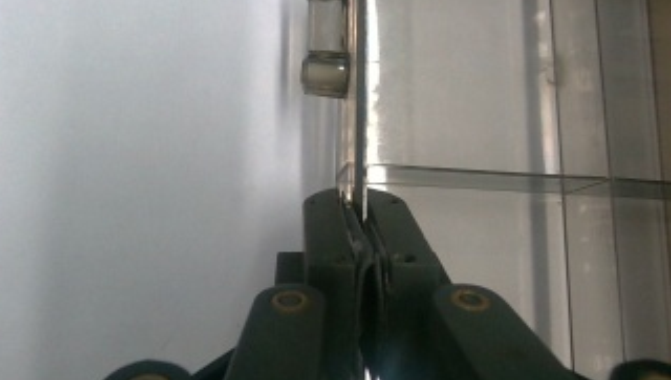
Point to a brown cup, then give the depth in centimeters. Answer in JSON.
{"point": null, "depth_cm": null}
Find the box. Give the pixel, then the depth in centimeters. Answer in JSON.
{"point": [537, 76], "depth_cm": 13.5}
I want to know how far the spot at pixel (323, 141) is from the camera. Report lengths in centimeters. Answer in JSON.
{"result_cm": 13.1}
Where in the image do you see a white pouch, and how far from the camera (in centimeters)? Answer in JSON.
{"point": null, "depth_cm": null}
